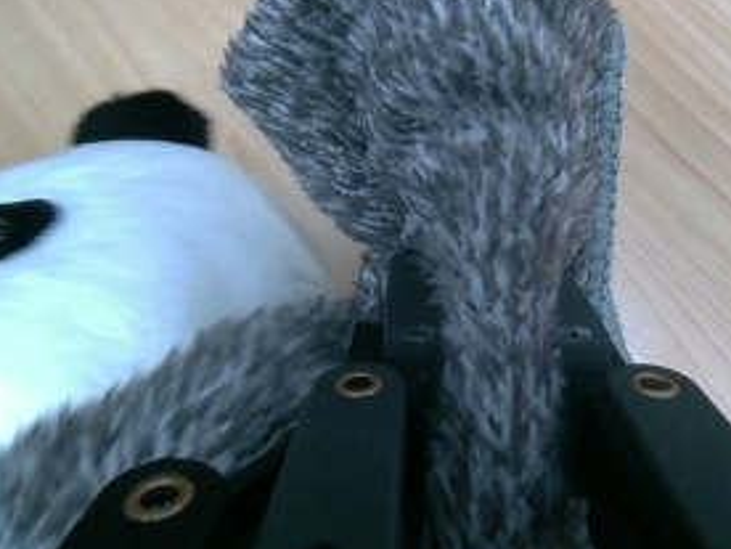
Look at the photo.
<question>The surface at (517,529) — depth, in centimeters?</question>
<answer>~7.1 centimeters.</answer>
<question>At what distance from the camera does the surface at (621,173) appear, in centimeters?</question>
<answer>~19.2 centimeters.</answer>
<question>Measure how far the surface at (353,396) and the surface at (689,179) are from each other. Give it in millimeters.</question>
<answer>~170 millimeters.</answer>
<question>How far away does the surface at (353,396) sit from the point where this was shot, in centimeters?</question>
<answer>~7.1 centimeters.</answer>
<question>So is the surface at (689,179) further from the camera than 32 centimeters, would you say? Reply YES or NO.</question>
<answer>NO.</answer>
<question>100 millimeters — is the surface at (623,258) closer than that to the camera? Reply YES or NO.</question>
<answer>NO.</answer>
